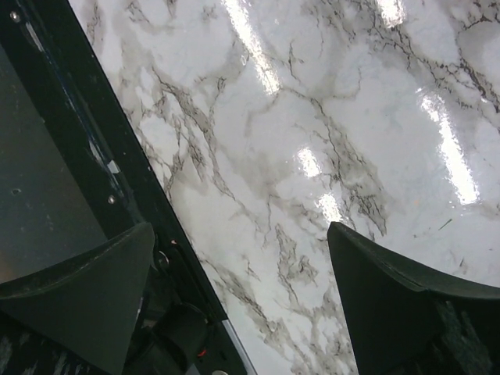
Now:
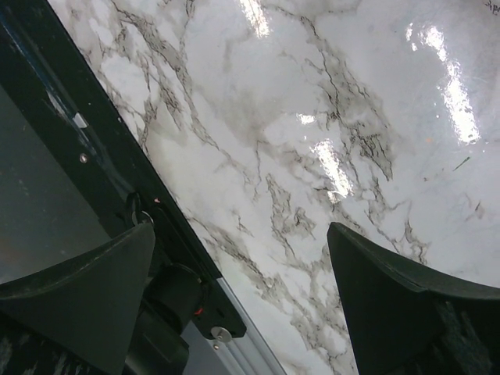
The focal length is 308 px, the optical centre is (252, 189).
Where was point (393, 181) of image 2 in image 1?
[387, 236]
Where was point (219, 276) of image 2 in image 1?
[225, 318]
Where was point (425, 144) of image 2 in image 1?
[413, 205]
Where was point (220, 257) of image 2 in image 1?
[228, 299]
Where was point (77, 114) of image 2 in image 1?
[112, 161]
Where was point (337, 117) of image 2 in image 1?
[339, 179]
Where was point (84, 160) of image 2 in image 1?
[112, 201]
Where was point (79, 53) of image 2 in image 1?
[122, 112]
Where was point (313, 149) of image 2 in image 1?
[318, 205]
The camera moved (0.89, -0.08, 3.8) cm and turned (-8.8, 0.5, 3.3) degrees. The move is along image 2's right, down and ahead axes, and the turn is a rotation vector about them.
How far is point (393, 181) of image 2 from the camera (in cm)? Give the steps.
In image 1: (387, 236)
Lens distortion: small
Without the rotation = (387, 236) rotated by (8.8, -0.5, -3.3) degrees = (384, 181)
Disparity in x = 384 − 393 = -9 px, too small to triangulate
Depth by eye ≈ 23.9 cm
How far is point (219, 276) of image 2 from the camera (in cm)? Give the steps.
In image 1: (225, 318)
Lens distortion: small
Without the rotation = (225, 318) rotated by (8.8, -0.5, -3.3) degrees = (229, 267)
Disparity in x = 229 − 219 = 10 px
Pixels from centre = 229 − 252 = -23 px
Depth = (focal length × move right − pixels from centre × move ahead) / disparity = (308 × 0.89 − (-23) × 3.8) / 10 = (274.12 − (-87.4)) / 10 = 361.52 / 10 = 36.2 cm
